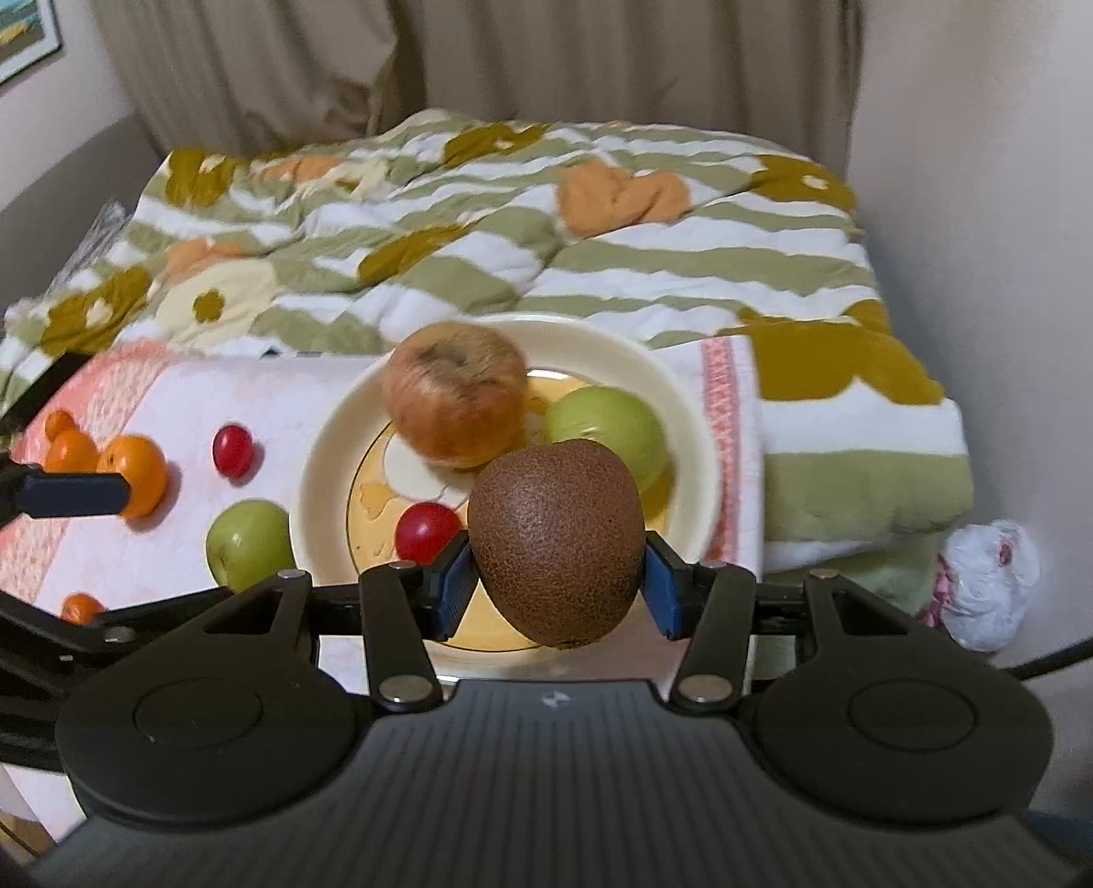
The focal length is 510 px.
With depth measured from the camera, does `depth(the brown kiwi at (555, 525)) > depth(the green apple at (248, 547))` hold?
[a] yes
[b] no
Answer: b
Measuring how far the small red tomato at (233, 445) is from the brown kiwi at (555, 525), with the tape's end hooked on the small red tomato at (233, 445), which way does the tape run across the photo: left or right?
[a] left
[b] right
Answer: b
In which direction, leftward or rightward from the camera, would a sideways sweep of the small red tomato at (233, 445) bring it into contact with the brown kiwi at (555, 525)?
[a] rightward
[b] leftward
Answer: a
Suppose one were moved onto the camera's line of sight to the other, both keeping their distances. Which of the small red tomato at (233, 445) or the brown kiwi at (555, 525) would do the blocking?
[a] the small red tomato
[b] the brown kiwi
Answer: b
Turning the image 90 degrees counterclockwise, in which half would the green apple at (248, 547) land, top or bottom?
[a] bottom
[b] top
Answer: a
